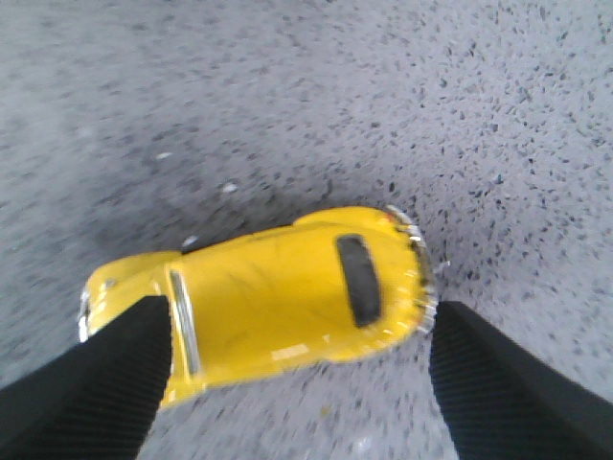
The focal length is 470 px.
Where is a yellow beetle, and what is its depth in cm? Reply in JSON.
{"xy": [330, 287], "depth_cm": 12.0}
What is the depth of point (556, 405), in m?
0.07
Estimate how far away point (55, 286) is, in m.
0.17
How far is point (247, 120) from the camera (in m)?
0.17
